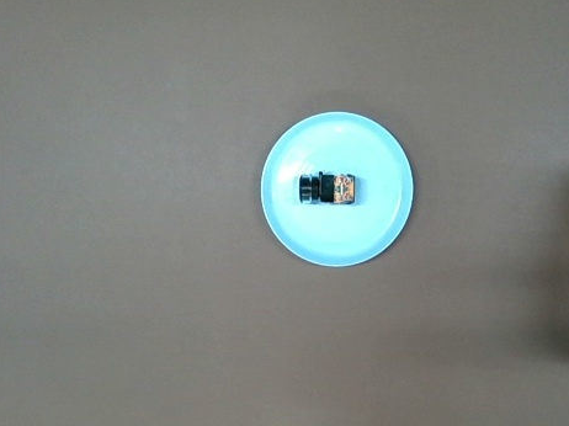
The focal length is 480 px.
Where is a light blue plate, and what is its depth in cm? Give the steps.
Pixel: (333, 142)
Edges: (336, 112), (336, 266)
Size in pixels = 266 - 112 = 154 px
Actual size: about 18.6 cm
Distance = focal length * actual size / size in pixels = 480 * 18.6 / 154 = 58.0 cm
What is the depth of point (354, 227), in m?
0.60
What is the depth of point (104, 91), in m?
0.60
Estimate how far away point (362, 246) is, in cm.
60.1
